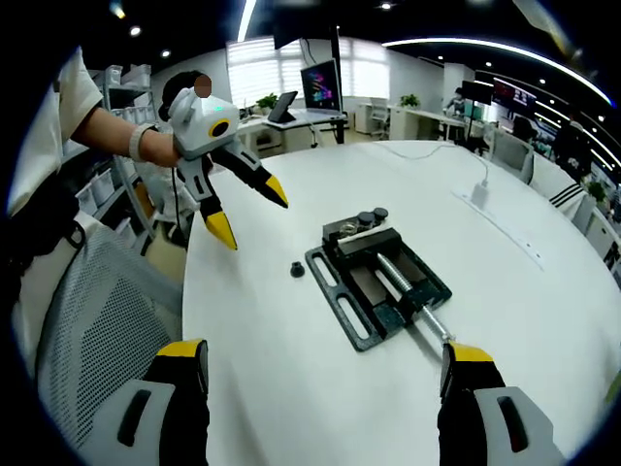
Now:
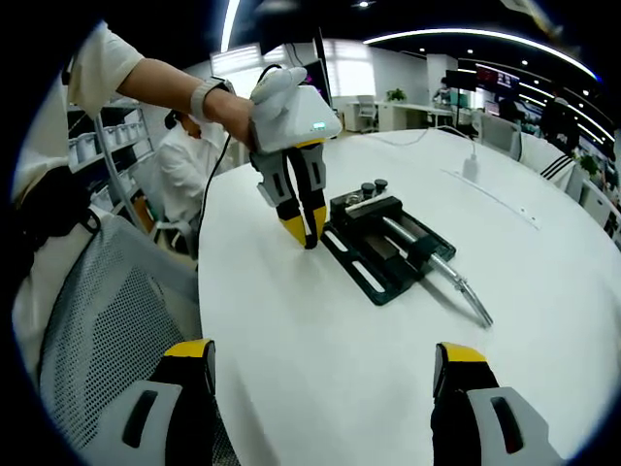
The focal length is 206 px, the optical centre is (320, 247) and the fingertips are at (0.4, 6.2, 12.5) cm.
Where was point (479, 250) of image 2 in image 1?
[476, 294]
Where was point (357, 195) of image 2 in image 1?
[353, 225]
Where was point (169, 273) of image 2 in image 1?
[154, 287]
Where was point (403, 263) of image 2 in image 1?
[391, 311]
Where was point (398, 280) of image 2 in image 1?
[384, 328]
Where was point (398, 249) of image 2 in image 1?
[389, 291]
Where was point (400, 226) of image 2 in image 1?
[395, 268]
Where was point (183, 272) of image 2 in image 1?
[169, 287]
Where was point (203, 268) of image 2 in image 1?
[188, 286]
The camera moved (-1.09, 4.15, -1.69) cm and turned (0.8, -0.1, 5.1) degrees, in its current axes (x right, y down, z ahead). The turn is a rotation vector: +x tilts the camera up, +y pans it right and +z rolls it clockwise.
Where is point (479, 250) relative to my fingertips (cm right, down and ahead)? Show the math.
Same point in image 1: (476, 294)
Lens distortion: too large to triangulate
Depth by eye ≈ 22.8 cm
Right of the camera ≈ 22.6 cm
Down from the camera ≈ 0.5 cm
From the fingertips = (right, down, depth) − fingertips = (22.6, 0.5, 22.8) − (0.4, 6.2, 12.5) = (22.2, -5.7, 10.3) cm
Between the fingers? no
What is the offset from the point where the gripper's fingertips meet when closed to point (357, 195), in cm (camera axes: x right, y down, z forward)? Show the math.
Same point in image 1: (353, 225)
Lens distortion: small
Without the rotation = (353, 225) rotated by (-0.8, 0.1, -5.1) degrees = (351, 225)
Disparity in y = 225 − 195 = 30 px
Pixels from centre = 225 − 247 = -22 px
Depth = (focal length × move down − pixels from centre × move ahead) ÷ disparity = (206 × 4.15 − (-22) × (-1.69)) ÷ 30 = (854.9 − 37.18) ÷ 30 = 817.72 ÷ 30 = 27.3 cm
Right of the camera ≈ 5.1 cm
Down from the camera ≈ -7.1 cm
From the fingertips = (right, down, depth) − fingertips = (5.1, -7.1, 27.3) − (0.4, 6.2, 12.5) = (4.7, -13.3, 14.8) cm
Between the fingers? no
